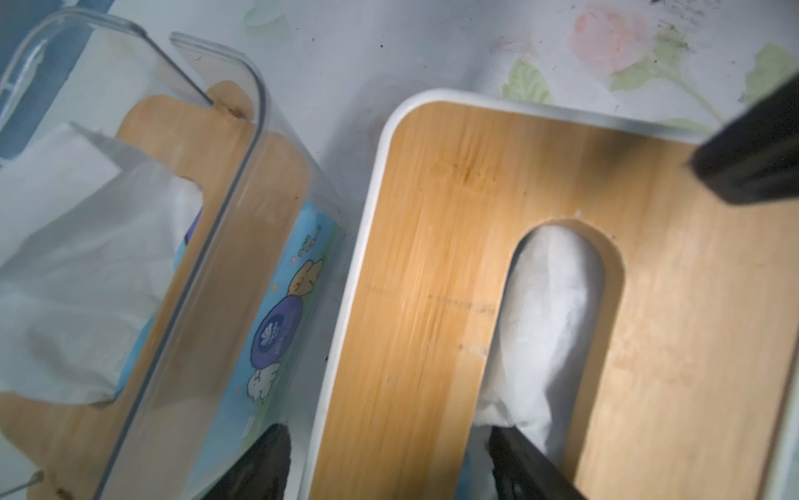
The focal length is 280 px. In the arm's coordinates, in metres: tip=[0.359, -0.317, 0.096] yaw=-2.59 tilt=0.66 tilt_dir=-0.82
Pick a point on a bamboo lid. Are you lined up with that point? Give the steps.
Bamboo lid: at (431, 217)
Going straight down, the gripper lands at: (390, 426)
Offset right in the image ≈ 0.016 m
Offset up in the image ≈ 0.063 m
Image right, in the arm's axes = (cos(yaw), sin(yaw)) = (cos(-2.59), sin(-2.59)) = (-0.852, -0.524)
Image up, in the arm's axes = (-sin(yaw), cos(yaw)) = (0.524, -0.852)
Move = offset right × image right + offset up × image up = 0.016 × (-0.852, -0.524) + 0.063 × (0.524, -0.852) = (0.019, -0.062) m
New position = tip + move = (0.359, -0.317) + (0.019, -0.062) = (0.378, -0.379) m
Length of the move = √(0.019² + (-0.062)²) = 0.065 m
Lined up (within 0.02 m)? 0.065 ≥ 0.02, so no
